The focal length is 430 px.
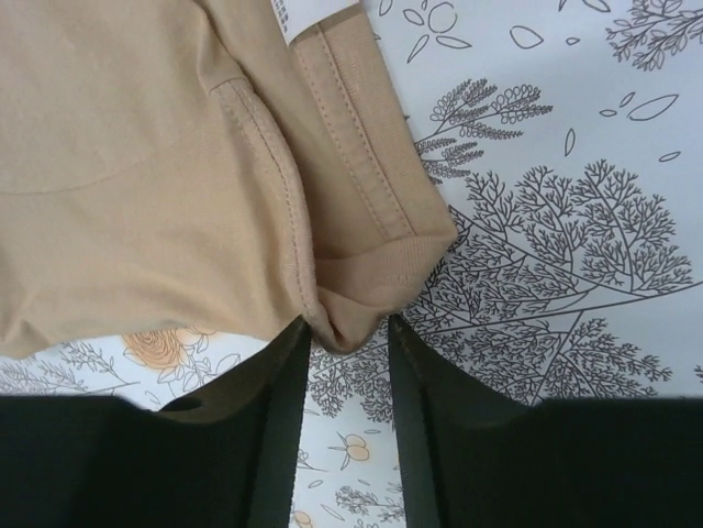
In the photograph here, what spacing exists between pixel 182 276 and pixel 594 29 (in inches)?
6.56

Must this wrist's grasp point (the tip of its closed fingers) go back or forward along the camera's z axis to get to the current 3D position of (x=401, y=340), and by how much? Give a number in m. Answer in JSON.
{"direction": "back", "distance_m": 0.032}

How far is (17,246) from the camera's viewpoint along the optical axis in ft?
0.730

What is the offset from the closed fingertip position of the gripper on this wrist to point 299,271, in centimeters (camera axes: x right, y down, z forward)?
(-1.7, -1.8, 0.2)

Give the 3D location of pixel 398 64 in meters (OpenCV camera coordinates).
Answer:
(0.014, -0.063, 0.133)

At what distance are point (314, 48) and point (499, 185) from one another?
0.239 ft

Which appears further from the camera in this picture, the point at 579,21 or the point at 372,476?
the point at 372,476

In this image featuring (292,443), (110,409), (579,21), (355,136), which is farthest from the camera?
(355,136)

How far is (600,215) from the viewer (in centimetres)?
12.8

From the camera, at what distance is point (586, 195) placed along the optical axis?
0.418 feet

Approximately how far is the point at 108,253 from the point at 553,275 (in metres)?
0.189

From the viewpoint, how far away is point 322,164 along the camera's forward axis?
0.492 feet

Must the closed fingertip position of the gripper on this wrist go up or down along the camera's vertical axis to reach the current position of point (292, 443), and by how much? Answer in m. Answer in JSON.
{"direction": "down", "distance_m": 0.019}

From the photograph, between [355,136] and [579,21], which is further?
[355,136]

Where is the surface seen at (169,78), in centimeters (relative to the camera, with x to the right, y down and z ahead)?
(-6.6, -6.9, 15.6)

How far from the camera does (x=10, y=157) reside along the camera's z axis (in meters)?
0.201

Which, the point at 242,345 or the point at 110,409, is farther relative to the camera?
the point at 242,345

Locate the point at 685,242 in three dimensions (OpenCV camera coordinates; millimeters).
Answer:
(96, -8, 122)

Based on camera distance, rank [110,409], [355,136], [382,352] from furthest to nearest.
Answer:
[382,352] > [355,136] > [110,409]

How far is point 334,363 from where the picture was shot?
0.184 metres

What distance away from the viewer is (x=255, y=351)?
198 mm

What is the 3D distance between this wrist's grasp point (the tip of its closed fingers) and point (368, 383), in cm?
4.4

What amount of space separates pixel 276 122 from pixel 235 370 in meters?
0.092

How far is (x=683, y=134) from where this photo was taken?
0.374ft

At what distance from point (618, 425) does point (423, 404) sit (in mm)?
48

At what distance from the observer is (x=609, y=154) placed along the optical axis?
0.122 metres

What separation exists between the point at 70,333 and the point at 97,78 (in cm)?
13.4
